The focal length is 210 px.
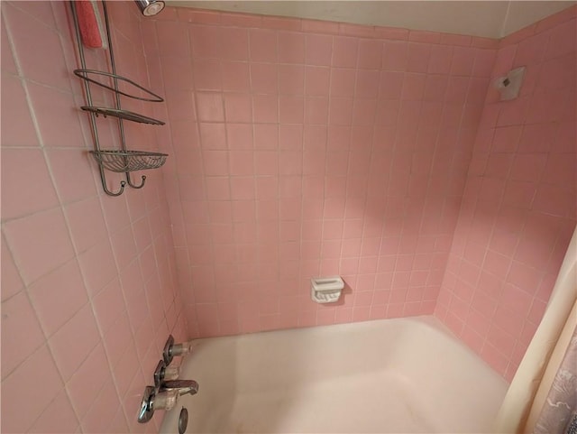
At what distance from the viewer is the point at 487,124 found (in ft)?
3.06

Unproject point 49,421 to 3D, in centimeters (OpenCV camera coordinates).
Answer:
(-38, 32, 34)

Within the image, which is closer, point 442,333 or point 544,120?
point 544,120

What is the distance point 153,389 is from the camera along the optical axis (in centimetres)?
67

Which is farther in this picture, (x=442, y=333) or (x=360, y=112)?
(x=442, y=333)

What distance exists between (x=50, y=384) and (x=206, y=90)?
855 millimetres

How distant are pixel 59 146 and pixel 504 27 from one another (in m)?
1.47

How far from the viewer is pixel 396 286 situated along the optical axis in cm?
117

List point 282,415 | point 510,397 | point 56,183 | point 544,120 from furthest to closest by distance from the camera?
point 282,415, point 544,120, point 510,397, point 56,183

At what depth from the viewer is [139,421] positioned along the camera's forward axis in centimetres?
59

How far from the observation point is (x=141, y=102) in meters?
0.72

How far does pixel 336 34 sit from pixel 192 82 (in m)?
0.56

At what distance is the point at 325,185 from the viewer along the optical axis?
951 millimetres

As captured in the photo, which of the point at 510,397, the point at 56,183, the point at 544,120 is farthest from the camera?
the point at 544,120

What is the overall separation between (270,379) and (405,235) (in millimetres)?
1029

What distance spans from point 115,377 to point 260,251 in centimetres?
61

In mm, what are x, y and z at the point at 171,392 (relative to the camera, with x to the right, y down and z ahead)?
(-364, 548, 668)

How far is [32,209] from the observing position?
328mm

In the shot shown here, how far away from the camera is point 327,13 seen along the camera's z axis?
745mm

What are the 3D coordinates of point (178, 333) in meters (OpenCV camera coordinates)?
(-0.48, 0.51, 0.95)

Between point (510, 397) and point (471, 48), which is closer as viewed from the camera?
point (510, 397)

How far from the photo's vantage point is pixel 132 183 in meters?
0.62

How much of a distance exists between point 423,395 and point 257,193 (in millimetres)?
1337
